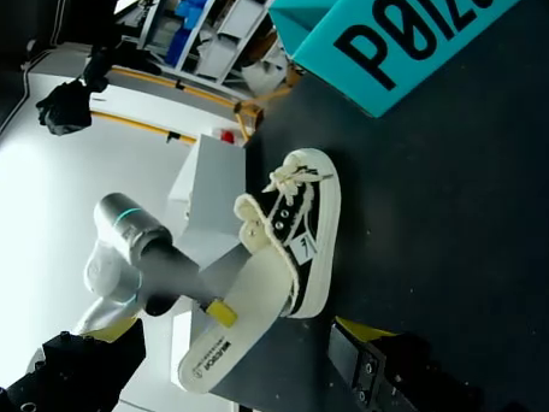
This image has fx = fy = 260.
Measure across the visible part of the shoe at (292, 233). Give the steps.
Physical size ≈ 13.7 cm
Edges: (240, 233), (336, 233)
Size in the image = 336 - 240 = 96 px
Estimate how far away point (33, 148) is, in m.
1.53
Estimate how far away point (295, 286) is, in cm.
31.4
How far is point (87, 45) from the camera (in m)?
1.77
